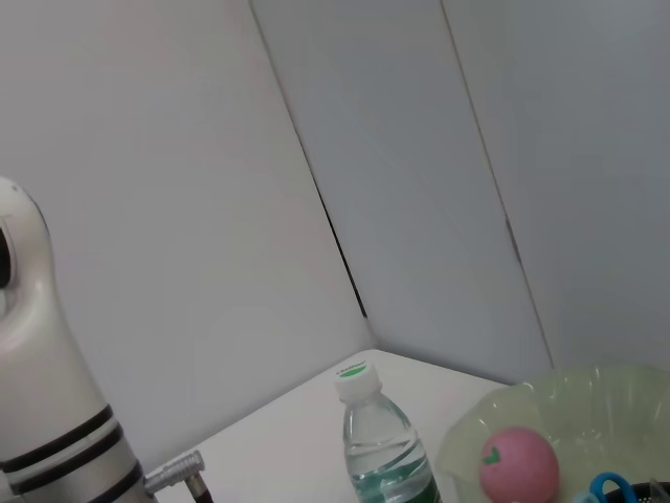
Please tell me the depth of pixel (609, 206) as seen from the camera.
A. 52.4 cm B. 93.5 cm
A
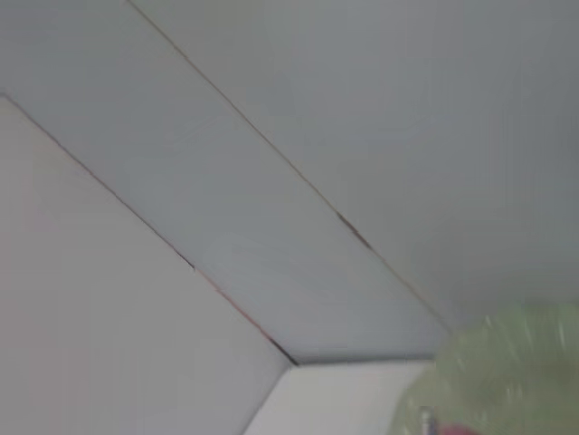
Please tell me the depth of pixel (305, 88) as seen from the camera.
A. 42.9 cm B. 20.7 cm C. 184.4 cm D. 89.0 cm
A
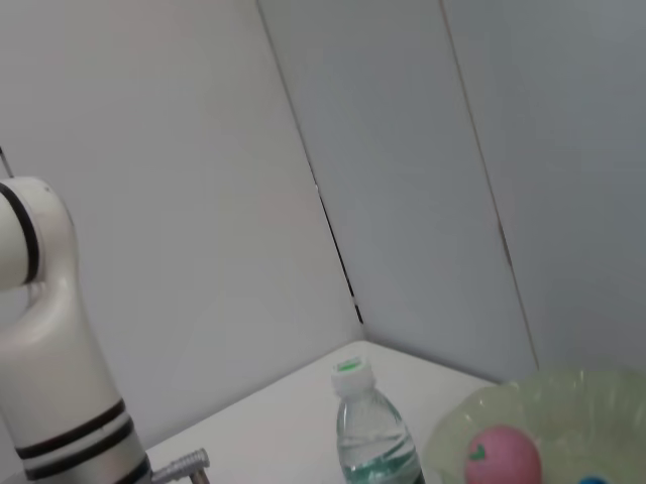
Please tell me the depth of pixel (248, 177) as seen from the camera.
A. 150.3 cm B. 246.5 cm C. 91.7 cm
C
